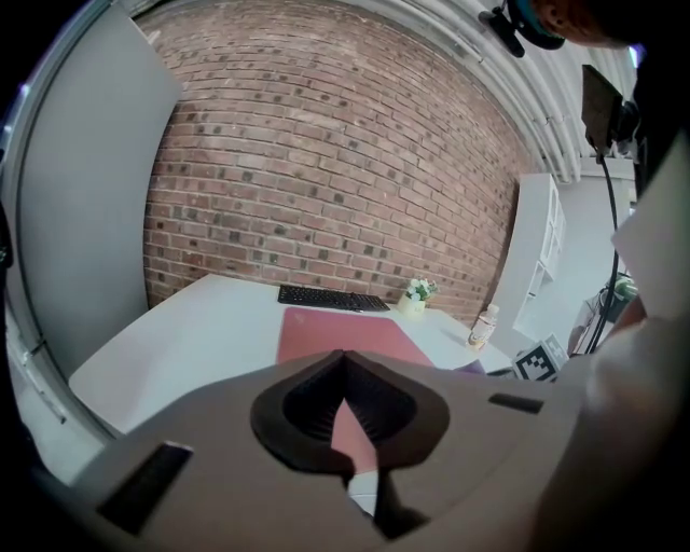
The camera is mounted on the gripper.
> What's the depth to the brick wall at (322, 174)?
57.0 cm
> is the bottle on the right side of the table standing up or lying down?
standing upright
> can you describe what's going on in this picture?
it's a wide fisheye view over a white table set against a wall, with a black keyboard, a pinkish-red mat, a small pot of flowers and a bottle on it. part of a gripper fills the bottom of the view, and there's a white shelving unit off to the right.
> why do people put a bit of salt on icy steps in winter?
salt lowers the freezing point of water, so it helps the ice melt and makes the steps less slippery.
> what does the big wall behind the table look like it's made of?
it looks like it's made of reddish-brown bricks with pale mortar between them.
